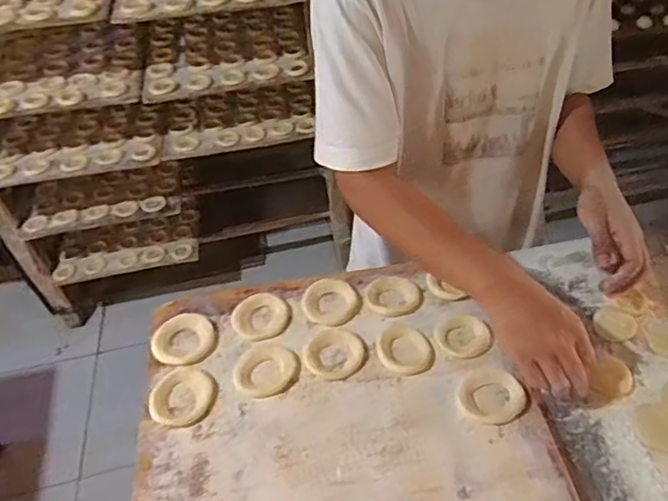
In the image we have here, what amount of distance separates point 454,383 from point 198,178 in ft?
4.86

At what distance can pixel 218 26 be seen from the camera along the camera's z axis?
1605mm

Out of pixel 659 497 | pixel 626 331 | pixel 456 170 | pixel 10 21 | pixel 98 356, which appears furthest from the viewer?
pixel 98 356

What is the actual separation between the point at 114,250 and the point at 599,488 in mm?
1652

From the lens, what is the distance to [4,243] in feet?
5.57

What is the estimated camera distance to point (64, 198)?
169.7 cm

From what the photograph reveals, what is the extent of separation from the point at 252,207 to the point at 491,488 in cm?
163.3

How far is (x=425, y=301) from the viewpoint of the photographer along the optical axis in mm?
703

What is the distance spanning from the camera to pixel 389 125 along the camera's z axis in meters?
0.68

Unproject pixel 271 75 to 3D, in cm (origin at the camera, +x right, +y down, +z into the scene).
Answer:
(-14.9, -44.2, 138.0)

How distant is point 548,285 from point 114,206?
131.6 cm

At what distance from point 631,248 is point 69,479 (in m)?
1.58

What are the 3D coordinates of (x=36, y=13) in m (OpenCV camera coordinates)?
(-0.620, -0.506, 1.230)

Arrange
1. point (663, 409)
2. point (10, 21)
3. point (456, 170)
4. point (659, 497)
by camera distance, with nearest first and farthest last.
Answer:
point (659, 497) → point (663, 409) → point (456, 170) → point (10, 21)

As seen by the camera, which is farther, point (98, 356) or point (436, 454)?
point (98, 356)

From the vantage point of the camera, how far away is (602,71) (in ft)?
2.60

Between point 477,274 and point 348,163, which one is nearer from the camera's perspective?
point 477,274

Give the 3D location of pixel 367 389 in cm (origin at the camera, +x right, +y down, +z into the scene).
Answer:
(4.3, 15.7, 62.9)

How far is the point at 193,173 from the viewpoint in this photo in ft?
6.25

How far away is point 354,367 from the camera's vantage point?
648 mm

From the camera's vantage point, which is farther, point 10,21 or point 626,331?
point 10,21

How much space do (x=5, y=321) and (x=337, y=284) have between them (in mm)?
1810

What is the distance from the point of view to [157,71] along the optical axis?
145.1 centimetres
